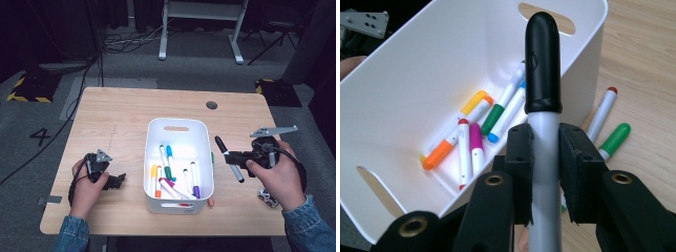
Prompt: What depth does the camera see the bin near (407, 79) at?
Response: 27.7 cm

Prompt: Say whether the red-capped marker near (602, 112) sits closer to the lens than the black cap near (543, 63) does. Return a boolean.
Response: False

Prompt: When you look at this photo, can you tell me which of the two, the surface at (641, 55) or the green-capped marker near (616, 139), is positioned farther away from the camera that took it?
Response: The surface at (641, 55)

